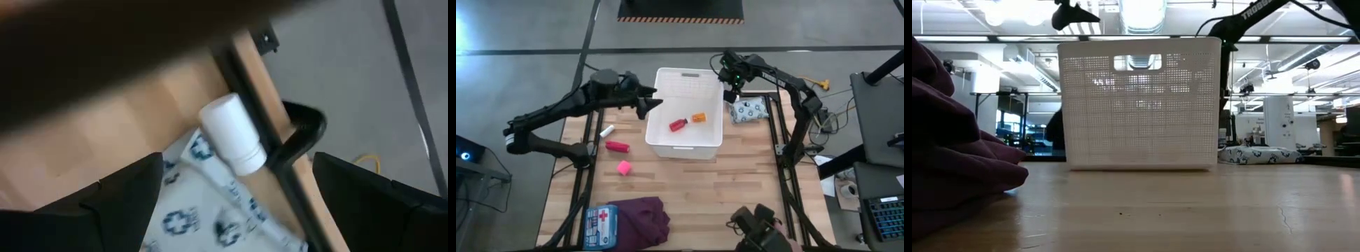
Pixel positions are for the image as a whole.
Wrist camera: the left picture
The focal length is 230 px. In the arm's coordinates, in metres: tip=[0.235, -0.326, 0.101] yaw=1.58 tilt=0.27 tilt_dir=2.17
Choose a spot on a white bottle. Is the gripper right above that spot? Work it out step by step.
White bottle: pixel (231, 133)
Going straight down, the gripper lands at: (215, 131)
Error right in the picture ≈ 0.012 m
Error up in the picture ≈ -0.002 m
Picture right, in the arm's axes = (cos(yaw), sin(yaw)) = (cos(1.58), sin(1.58)) = (-0.009, 1.000)
Picture up, in the arm's axes = (-sin(yaw), cos(yaw)) = (-1.000, -0.009)
Move = error right × picture right + error up × picture up = 0.012 × (-0.009, 1.000) + (-0.002) × (-1.000, -0.009) = (0.002, 0.012) m
Target = tip + move = (0.235, -0.326) + (0.002, 0.012) = (0.237, -0.314) m
Distance to move = √(0.002² + 0.012²) = 0.012 m
Lined up (within 0.02 m)? 0.012 < 0.02, so yes
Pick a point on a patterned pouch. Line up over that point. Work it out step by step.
Patterned pouch: pixel (209, 209)
Going straight down, the gripper lands at: (215, 131)
Error right in the picture ≈ -0.007 m
Error up in the picture ≈ -0.063 m
Picture right, in the arm's axes = (cos(yaw), sin(yaw)) = (cos(1.58), sin(1.58)) = (-0.009, 1.000)
Picture up, in the arm's axes = (-sin(yaw), cos(yaw)) = (-1.000, -0.009)
Move = error right × picture right + error up × picture up = -0.007 × (-0.009, 1.000) + (-0.063) × (-1.000, -0.009) = (0.063, -0.006) m
Target = tip + move = (0.235, -0.326) + (0.063, -0.006) = (0.298, -0.332) m
Distance to move = √(0.063² + (-0.006)²) = 0.063 m
Lined up to begin with (within 0.02 m)? 0.063 ≥ 0.02, so no
